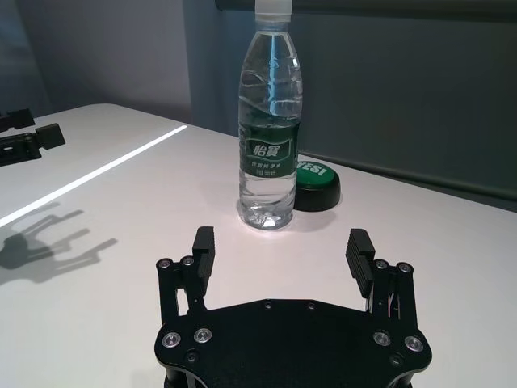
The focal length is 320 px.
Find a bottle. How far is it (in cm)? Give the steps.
Position in the image: (269, 129)
Edge pixels: (238, 114), (300, 114)
Size in pixels = 300 - 238 = 62 px
Actual size ~ 6.1 cm
Depth = focal length * actual size / size in pixels = 320 * 6.1 / 62 = 31.5 cm
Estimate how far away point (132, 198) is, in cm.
42.0
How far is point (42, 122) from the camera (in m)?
0.658
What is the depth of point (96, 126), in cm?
64.6
